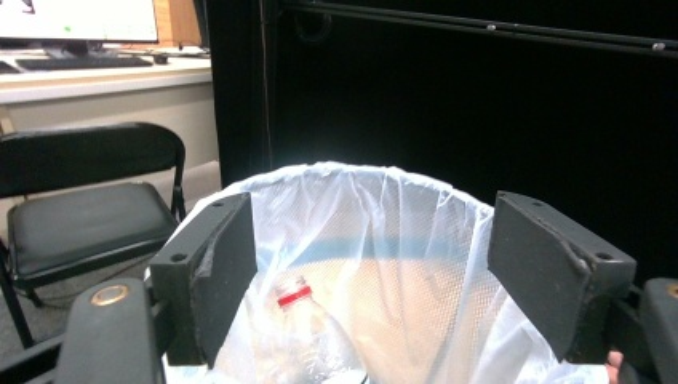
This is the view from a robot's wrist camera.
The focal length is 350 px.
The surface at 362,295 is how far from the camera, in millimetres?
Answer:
358 millimetres
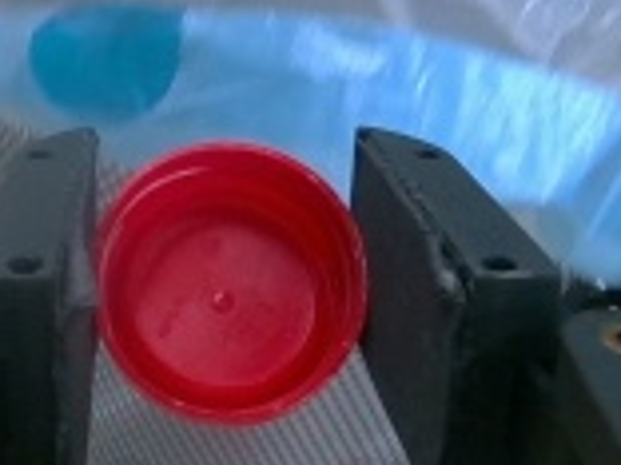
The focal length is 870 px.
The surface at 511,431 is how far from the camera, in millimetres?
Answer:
84 millimetres
